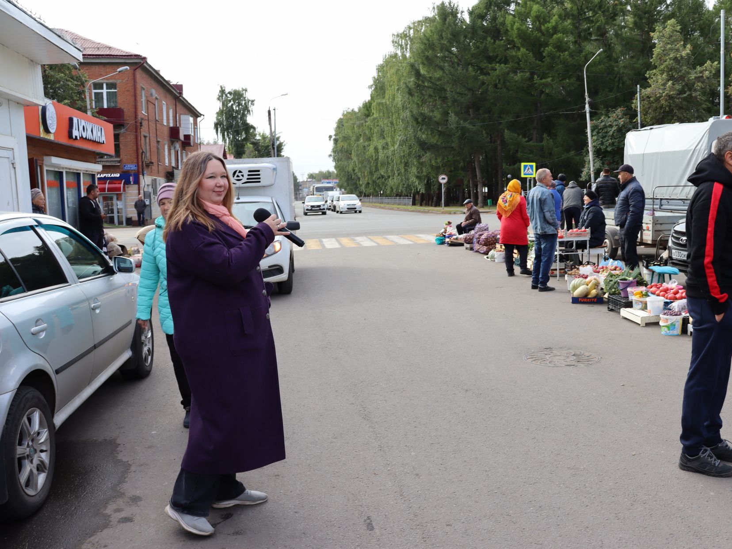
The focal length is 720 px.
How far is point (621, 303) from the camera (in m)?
10.156
